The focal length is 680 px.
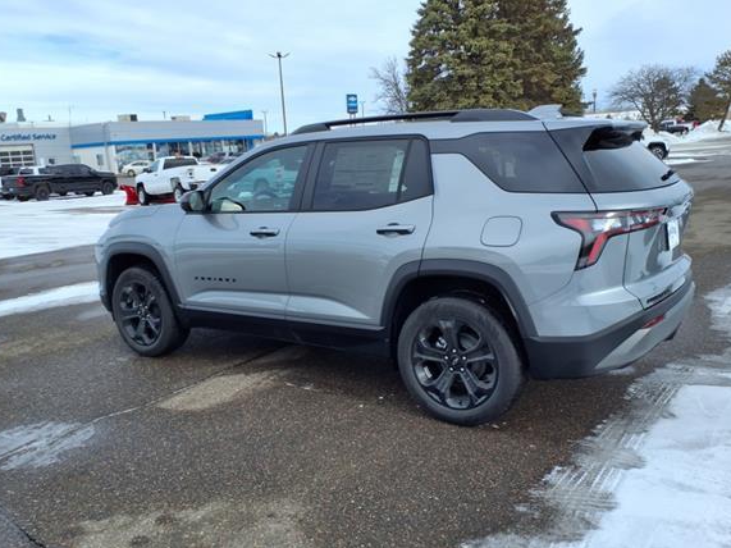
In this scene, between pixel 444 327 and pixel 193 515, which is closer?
pixel 193 515

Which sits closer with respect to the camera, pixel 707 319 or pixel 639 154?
pixel 639 154

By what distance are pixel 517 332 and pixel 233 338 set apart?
3.16 meters

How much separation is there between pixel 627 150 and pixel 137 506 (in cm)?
331

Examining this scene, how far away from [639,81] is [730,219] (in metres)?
60.1

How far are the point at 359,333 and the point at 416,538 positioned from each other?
1538 mm

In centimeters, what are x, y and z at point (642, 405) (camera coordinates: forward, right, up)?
(415, 169, -80)

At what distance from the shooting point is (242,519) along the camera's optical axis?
315 centimetres

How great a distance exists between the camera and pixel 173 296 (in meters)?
5.29

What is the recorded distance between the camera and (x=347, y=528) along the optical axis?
9.95 feet

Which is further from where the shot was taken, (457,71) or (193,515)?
(457,71)

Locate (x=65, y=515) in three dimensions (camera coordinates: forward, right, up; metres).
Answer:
(3.29, -1.47, -1.19)

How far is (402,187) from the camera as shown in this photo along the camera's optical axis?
4048 mm

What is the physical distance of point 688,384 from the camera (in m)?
4.42

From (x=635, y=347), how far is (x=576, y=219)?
0.80 m

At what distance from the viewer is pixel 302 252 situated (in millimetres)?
4380

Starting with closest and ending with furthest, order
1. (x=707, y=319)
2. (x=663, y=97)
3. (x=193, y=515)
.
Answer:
(x=193, y=515)
(x=707, y=319)
(x=663, y=97)

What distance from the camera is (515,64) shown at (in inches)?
1328

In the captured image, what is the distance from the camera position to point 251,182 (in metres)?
4.88

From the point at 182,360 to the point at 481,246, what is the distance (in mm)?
3003

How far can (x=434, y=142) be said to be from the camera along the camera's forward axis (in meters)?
4.00

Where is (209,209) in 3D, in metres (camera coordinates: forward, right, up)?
(4.99, -1.15, 0.48)

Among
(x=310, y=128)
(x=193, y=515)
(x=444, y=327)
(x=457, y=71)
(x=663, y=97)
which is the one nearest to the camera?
(x=193, y=515)
